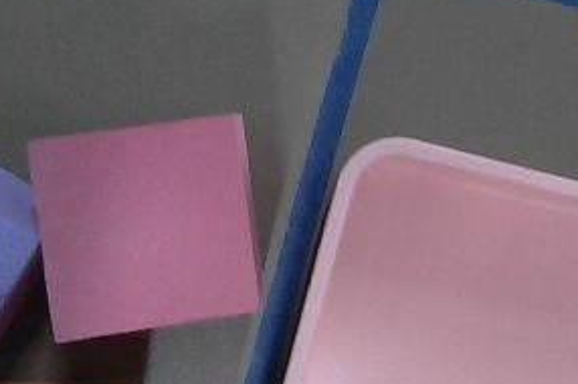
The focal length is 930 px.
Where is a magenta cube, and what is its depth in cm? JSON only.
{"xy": [140, 207], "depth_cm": 26.1}
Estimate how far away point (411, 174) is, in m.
0.332
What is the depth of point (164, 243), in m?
0.261
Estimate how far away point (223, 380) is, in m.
0.329
